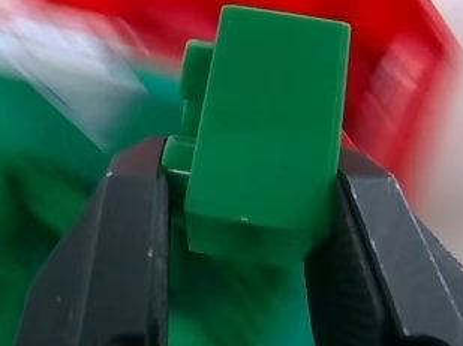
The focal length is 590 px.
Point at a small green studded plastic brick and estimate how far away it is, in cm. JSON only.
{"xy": [262, 134], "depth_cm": 8.2}
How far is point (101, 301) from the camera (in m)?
0.061
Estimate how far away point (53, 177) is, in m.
0.238
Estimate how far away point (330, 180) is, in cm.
7.8
